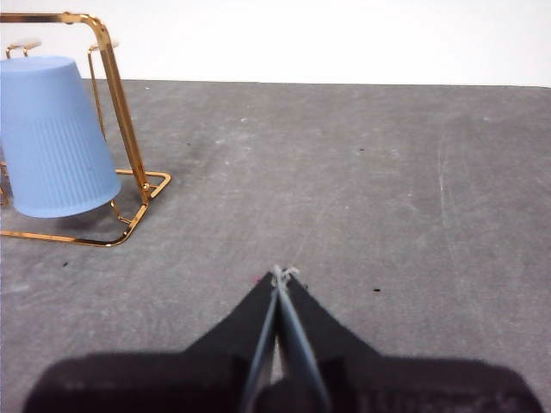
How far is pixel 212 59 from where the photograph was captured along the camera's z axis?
72.7 centimetres

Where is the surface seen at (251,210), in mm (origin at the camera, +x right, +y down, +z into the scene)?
(-30, 5, 379)

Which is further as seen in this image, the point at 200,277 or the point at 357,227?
the point at 357,227

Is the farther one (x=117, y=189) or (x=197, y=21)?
(x=197, y=21)

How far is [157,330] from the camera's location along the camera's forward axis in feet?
0.859

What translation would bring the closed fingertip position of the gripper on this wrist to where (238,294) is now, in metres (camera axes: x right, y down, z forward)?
(-0.033, 0.041, 0.154)

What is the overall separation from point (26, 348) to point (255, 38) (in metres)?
0.611

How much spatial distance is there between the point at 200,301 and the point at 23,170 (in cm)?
16.0

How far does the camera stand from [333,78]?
2.381 feet

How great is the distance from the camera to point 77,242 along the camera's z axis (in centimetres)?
33.9

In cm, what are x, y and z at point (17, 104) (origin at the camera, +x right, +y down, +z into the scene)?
(-17.9, -6.8, 26.3)

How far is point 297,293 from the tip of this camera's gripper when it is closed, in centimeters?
2.5

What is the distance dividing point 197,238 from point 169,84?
0.475 metres

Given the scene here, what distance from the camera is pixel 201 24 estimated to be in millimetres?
696

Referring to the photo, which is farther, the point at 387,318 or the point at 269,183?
the point at 269,183

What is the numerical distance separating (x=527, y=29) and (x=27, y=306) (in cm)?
78.4

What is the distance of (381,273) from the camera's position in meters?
0.305

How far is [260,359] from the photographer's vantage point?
0.289ft

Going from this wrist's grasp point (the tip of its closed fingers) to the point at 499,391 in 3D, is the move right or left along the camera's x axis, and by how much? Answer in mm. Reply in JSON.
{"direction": "right", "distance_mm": 30}

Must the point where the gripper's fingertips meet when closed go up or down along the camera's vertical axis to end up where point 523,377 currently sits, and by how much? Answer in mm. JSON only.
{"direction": "down", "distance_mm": 77}

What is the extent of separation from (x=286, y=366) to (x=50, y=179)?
25.6 centimetres

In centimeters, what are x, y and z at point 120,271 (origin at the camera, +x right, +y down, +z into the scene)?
(-12.8, 5.3, 31.0)

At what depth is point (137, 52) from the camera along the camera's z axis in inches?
28.75

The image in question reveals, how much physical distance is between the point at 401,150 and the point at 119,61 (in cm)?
56.3

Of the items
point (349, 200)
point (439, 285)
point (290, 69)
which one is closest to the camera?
point (439, 285)

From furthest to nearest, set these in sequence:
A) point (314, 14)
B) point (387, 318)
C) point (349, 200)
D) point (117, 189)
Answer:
point (314, 14) > point (349, 200) > point (117, 189) > point (387, 318)

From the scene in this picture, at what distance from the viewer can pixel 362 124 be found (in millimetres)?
557
